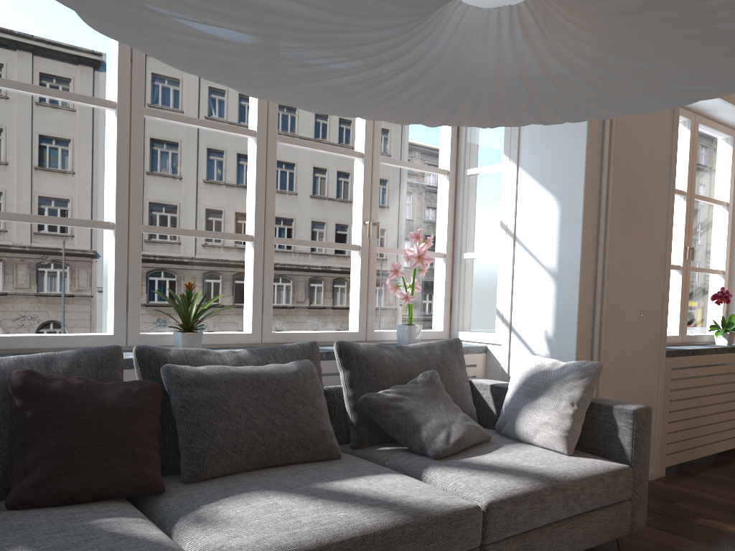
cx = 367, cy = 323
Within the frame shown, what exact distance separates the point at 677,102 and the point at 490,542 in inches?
61.6

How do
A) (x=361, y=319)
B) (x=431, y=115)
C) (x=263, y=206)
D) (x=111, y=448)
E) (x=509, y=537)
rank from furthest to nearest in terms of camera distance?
(x=361, y=319) > (x=263, y=206) > (x=509, y=537) > (x=111, y=448) > (x=431, y=115)

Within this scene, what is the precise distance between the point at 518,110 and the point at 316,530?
4.15 ft

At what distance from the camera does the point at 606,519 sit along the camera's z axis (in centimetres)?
263

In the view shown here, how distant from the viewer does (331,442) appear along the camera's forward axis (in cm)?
252

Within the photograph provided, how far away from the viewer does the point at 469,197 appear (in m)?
31.0

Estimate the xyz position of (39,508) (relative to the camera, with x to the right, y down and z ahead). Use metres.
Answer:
(-0.97, 0.55, 1.87)

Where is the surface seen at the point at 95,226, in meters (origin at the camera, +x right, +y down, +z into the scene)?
(-1.19, -0.43, 2.79)

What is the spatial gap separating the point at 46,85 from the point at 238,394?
2246 inches

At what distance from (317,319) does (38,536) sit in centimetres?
5064

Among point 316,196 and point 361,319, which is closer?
point 361,319

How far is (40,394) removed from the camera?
2003 mm

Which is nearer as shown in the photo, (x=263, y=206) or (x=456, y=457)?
(x=456, y=457)

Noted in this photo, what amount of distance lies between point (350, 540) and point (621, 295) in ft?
8.20

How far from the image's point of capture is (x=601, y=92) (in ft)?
3.39

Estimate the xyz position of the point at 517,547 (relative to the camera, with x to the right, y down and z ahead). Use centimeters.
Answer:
(54, 81, 228)

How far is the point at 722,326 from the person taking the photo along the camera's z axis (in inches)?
188

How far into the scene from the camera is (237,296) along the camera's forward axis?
5179 centimetres

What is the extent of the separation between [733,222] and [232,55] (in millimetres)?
5118

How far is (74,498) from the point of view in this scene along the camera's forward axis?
1903 mm

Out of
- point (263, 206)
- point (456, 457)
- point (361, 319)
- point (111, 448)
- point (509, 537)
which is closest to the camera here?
point (111, 448)

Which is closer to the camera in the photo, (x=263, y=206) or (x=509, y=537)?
(x=509, y=537)

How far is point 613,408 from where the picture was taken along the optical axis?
282cm
